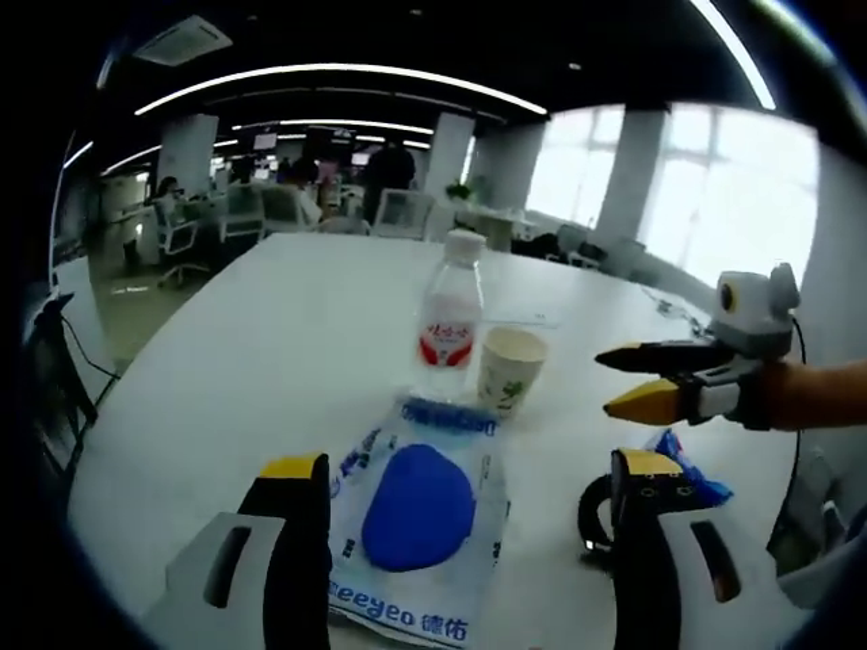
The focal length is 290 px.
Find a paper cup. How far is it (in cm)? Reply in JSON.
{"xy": [512, 370], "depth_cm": 26.5}
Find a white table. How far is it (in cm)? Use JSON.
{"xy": [244, 339], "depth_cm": 30.7}
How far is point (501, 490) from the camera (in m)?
0.207
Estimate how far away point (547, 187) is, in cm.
374.3
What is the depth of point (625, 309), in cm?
82.2
